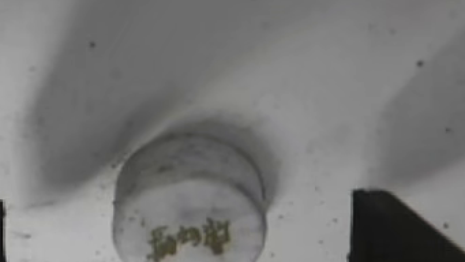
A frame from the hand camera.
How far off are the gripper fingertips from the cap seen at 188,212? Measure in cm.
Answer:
0.7 centimetres.
